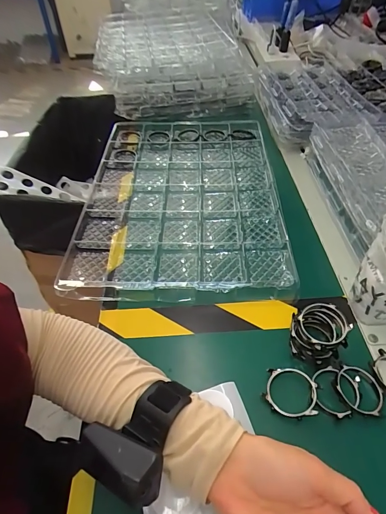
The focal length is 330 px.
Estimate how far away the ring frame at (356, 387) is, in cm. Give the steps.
Edge pixels: (359, 367), (359, 413)
Actual size ≈ 4.4 cm
Size in pixels = 413 - 367 = 46 px
Depth = focal length · actual size / size in pixels = 330 · 4.4 / 46 = 31.6 cm
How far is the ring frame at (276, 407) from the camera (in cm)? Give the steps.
Edge pixels: (264, 394), (317, 394)
Actual size ≈ 5.1 cm
Size in pixels = 317 - 264 = 53 px
Depth = focal length · actual size / size in pixels = 330 · 5.1 / 53 = 31.8 cm
